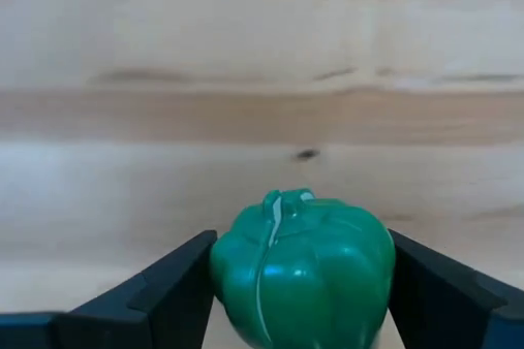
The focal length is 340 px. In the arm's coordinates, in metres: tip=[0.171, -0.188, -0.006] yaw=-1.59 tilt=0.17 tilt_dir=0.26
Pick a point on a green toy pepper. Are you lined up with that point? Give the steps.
Green toy pepper: pixel (302, 258)
Going straight down, the gripper lands at: (301, 245)
Error right in the picture ≈ -0.002 m
Error up in the picture ≈ 0.009 m (measured parallel to the ground, though from here the point appears below the landing spot)
Picture right, in the arm's axes = (cos(yaw), sin(yaw)) = (cos(-1.59), sin(-1.59)) = (-0.019, -1.000)
Picture up, in the arm's axes = (-sin(yaw), cos(yaw)) = (1.000, -0.019)
Move = error right * picture right + error up * picture up = -0.002 * (-0.019, -1.000) + 0.009 * (1.000, -0.019) = (0.009, 0.002) m
Target = tip + move = (0.171, -0.188) + (0.009, 0.002) = (0.180, -0.186) m
Distance to move = sqrt(0.009^2 + 0.002^2) = 0.009 m
Lined up (within 0.02 m)? 0.009 < 0.02, so yes
